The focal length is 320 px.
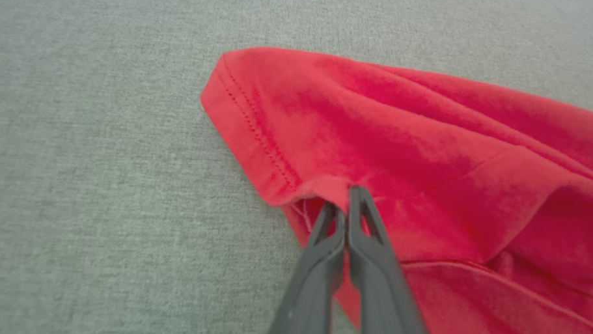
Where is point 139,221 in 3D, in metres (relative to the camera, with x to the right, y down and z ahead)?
(-0.063, 0.022, 0.137)

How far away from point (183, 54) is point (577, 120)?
19.6 cm

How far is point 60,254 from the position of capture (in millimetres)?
131

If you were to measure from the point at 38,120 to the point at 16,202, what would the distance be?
0.04m

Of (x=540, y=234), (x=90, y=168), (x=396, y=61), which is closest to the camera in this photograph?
(x=540, y=234)

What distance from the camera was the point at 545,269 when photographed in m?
0.12

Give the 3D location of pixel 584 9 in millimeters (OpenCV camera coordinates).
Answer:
(281, -157, 273)

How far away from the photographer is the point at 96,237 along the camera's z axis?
5.26 inches

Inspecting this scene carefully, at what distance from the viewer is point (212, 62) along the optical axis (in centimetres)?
18.2

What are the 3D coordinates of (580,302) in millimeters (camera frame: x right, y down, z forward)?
(118, 56, 109)

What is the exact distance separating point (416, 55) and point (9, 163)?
0.709 ft

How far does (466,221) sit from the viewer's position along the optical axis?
0.387 feet

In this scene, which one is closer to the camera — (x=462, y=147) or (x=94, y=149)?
(x=462, y=147)

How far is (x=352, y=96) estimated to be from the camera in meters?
0.13

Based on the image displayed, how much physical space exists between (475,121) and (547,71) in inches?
5.56

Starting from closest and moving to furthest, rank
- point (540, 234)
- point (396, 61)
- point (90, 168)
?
point (540, 234) → point (90, 168) → point (396, 61)

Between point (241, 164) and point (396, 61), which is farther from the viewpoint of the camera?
point (396, 61)

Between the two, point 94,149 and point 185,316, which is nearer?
point 185,316

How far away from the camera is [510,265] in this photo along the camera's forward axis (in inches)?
4.72

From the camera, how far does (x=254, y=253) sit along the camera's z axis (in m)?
0.13

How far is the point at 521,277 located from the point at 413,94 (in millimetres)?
92

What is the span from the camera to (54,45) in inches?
7.26
